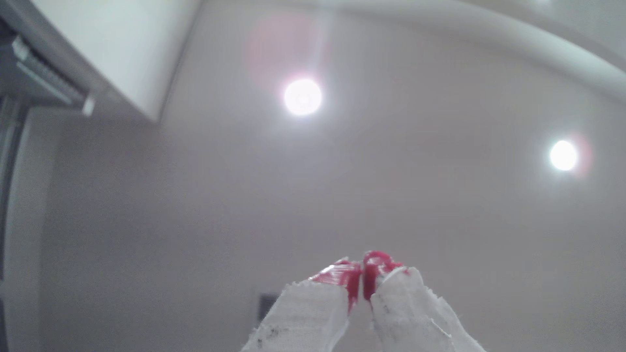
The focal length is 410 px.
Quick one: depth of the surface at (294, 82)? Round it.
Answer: The camera is 124 cm from the surface at (294, 82).
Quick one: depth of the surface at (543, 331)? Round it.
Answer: The camera is 114 cm from the surface at (543, 331).
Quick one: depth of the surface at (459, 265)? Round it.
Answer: The camera is 117 cm from the surface at (459, 265).
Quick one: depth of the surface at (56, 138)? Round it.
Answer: The camera is 116 cm from the surface at (56, 138).
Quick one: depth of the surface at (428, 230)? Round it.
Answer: The camera is 118 cm from the surface at (428, 230).
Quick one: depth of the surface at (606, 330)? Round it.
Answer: The camera is 115 cm from the surface at (606, 330).
